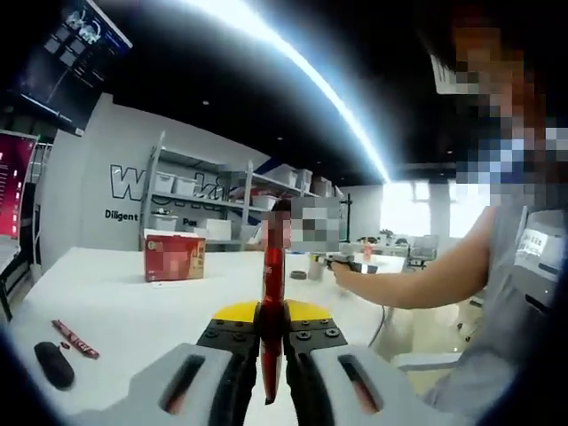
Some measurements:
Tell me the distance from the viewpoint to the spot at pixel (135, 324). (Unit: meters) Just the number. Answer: 0.259
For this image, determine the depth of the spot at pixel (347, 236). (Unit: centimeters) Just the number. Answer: 239.7
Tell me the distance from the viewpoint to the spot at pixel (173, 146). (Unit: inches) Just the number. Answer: 99.2
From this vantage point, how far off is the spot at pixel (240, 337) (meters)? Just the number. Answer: 0.065
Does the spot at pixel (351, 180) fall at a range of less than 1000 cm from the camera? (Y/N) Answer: Y.
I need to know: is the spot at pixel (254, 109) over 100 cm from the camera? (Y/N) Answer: Y.
